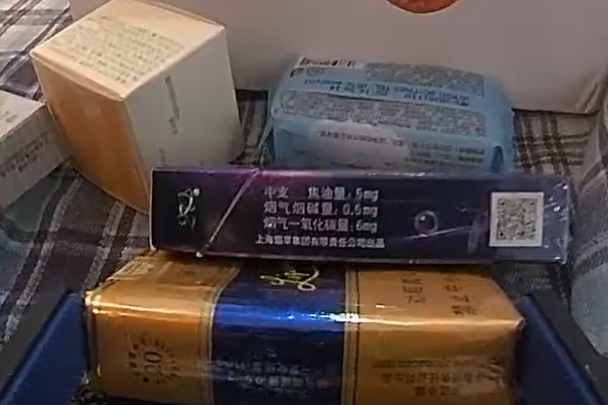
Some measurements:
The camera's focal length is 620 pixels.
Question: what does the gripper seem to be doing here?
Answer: it seems to be reaching for or gripping one of the packages on the cloth.

Question: Guess the length of the dark blue flat box at (362, 217).
Answer: 9.5 centimeters

Question: Quick one: is the dark blue flat box at (362, 217) under 3 centimeters wide? Return a boolean.
Answer: true

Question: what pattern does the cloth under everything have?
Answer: a plaid check pattern

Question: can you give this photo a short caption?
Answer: several small packages sit on a cloth in front of a blue gripper.

